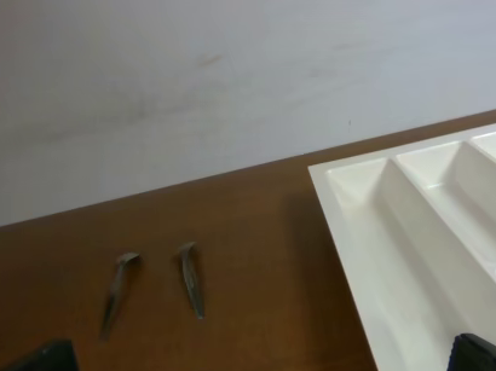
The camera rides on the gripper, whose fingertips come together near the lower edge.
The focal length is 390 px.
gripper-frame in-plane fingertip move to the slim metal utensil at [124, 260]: left: 6.6 inches; down: 6.9 inches
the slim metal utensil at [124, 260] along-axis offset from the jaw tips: 12.7 inches
